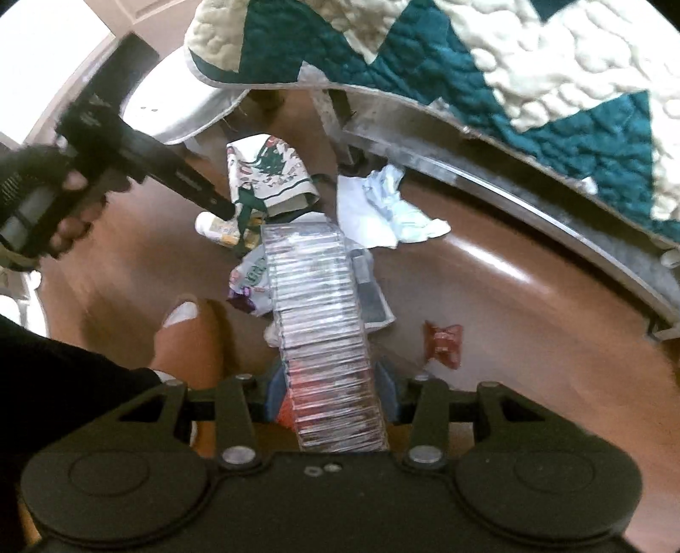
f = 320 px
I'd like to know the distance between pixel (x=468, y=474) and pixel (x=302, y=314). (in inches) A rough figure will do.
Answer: 4
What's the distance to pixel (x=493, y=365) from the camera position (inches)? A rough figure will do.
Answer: 14
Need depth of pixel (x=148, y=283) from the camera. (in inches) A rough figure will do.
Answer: 21
